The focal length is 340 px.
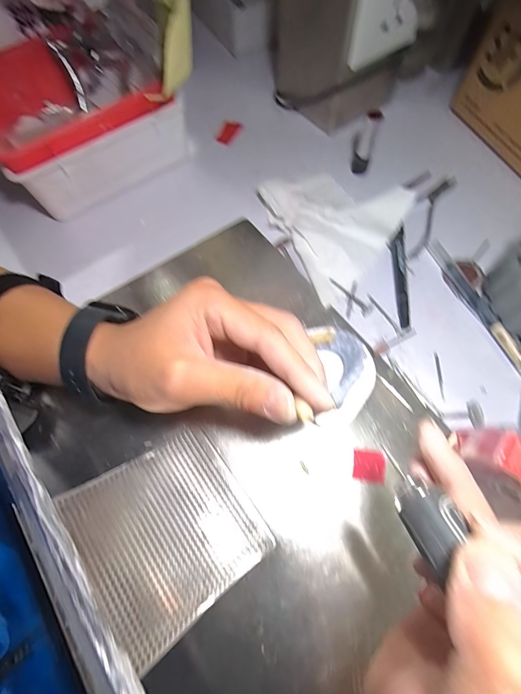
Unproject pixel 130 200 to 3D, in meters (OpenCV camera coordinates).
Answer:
(-0.138, -0.157, 0.359)

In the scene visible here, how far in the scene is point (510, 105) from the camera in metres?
0.34

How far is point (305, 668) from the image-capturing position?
7.74 inches

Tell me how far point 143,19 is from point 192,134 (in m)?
0.10

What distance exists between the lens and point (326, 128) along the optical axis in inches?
15.38

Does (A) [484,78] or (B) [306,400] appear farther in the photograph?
(A) [484,78]

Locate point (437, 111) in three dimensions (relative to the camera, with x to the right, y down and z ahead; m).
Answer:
(0.228, -0.303, 0.432)

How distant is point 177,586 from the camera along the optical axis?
194mm

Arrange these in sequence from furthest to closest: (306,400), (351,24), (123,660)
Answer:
(351,24)
(306,400)
(123,660)

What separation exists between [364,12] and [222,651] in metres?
0.50

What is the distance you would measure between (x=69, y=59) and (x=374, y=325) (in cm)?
40.4

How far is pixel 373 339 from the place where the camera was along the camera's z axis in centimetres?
28.5

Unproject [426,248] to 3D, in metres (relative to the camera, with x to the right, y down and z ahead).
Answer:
(0.161, -0.096, 0.325)

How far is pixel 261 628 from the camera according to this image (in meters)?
0.20

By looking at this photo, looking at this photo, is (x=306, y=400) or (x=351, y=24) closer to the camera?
(x=306, y=400)

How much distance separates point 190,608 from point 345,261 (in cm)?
28.0

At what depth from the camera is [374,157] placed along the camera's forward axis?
16.54 inches

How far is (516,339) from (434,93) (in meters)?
0.35

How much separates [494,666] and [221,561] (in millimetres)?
161

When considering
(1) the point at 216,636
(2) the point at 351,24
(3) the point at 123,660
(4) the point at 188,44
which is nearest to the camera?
(3) the point at 123,660

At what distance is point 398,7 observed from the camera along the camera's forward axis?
0.30 metres

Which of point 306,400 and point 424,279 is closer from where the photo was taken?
point 306,400

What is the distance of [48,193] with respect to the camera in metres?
0.31
